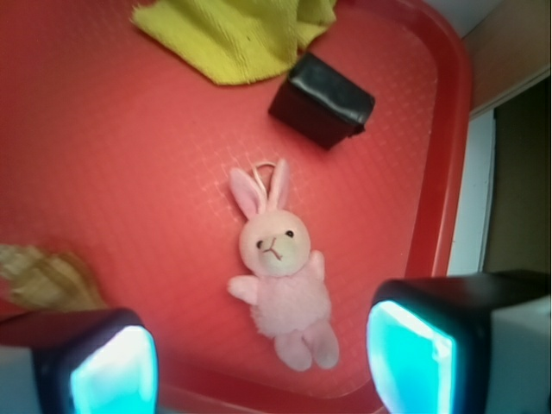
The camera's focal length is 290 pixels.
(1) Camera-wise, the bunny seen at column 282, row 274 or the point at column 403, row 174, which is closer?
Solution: bunny seen at column 282, row 274
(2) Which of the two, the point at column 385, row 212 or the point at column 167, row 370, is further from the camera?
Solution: point at column 385, row 212
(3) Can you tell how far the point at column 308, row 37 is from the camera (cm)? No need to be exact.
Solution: 18
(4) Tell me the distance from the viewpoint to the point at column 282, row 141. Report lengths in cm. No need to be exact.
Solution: 18
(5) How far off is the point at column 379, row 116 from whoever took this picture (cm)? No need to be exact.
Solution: 19
